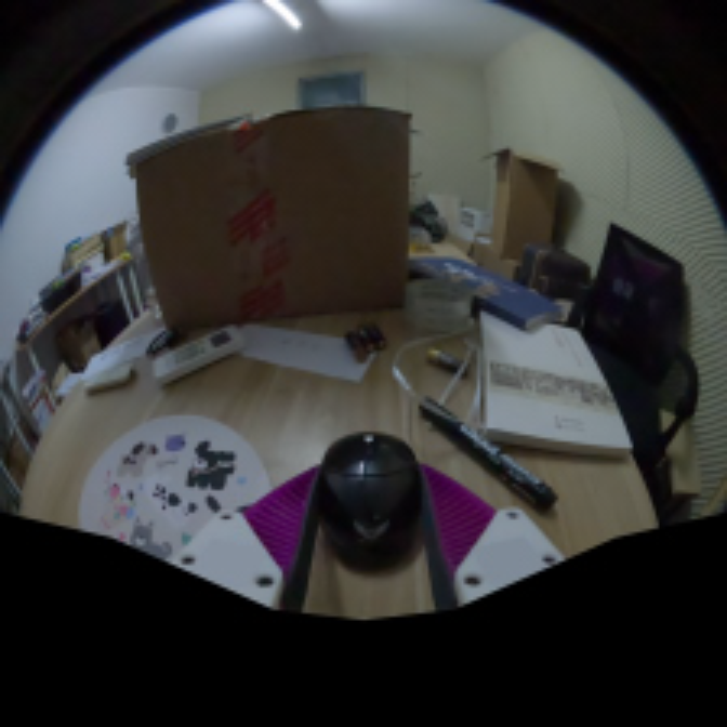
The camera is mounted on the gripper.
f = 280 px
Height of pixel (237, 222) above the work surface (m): 0.161
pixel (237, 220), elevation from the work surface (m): 0.165
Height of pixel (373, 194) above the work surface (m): 0.180
